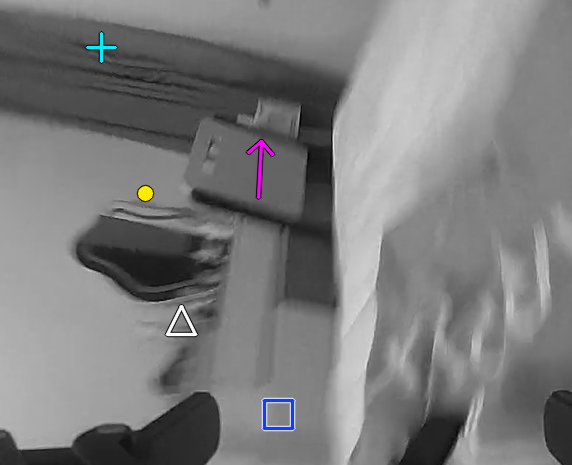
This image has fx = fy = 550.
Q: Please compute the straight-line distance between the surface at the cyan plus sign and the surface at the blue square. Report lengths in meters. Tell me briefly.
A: Looks like 1.49 m.
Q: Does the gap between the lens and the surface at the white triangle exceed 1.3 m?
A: yes
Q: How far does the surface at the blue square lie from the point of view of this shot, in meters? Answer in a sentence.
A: Its depth is about 1.30 m.
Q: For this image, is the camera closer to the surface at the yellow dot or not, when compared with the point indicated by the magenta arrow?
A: no
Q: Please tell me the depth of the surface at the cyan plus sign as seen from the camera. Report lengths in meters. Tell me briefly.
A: Around 1.94 m.
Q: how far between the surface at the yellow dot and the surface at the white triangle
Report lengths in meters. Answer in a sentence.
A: That's roughly 0.58 m.
